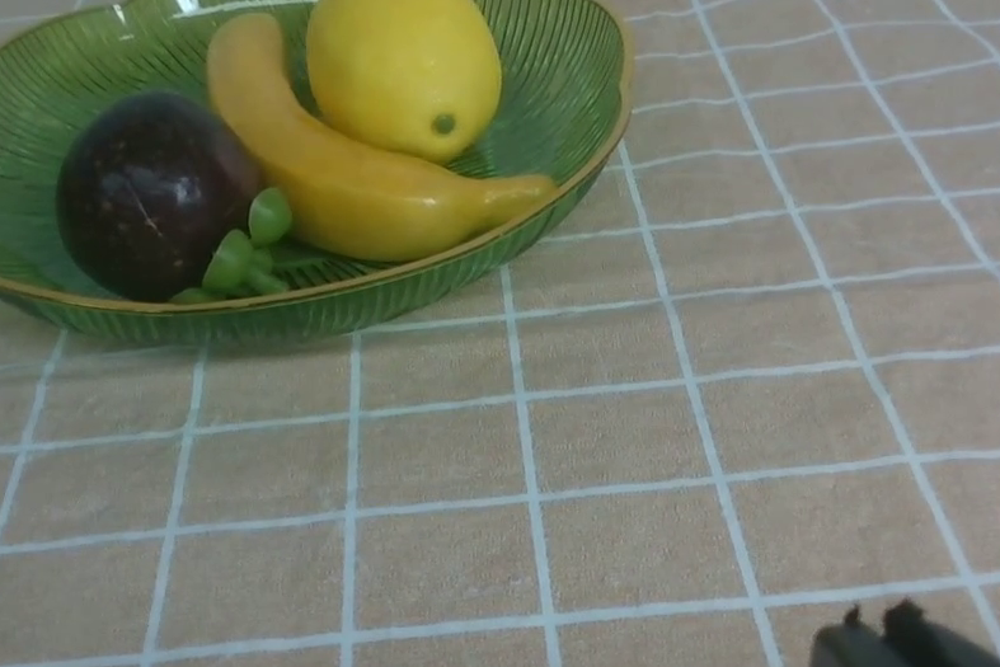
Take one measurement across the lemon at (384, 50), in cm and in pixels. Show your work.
Real size: about 6.7 cm
Opposite edges: (306, 30), (502, 81)
Size in the image = sqrt((502 - 306)^2 + (81 - 30)^2) = 203 px
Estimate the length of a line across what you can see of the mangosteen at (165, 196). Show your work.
Real size: about 6.6 cm
Opposite edges: (56, 196), (281, 196)
Size in the image = 281 - 56 = 225 px
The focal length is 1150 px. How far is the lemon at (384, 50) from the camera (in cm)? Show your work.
Distance = focal length * real size / size in the image = 1150 * 6.7 / 203 = 38.0 cm
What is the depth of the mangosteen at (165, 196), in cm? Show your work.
Distance = focal length * real size / size in the image = 1150 * 6.6 / 225 = 33.7 cm
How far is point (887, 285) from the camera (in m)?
0.34
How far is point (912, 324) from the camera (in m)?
0.33
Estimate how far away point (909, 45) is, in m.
0.45
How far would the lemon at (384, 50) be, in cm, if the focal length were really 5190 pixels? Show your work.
Distance = focal length * real size / size in the image = 5190 * 6.7 / 203 = 171.3 cm
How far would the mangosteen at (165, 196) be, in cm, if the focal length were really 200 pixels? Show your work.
Distance = focal length * real size / size in the image = 200 * 6.6 / 225 = 5.9 cm
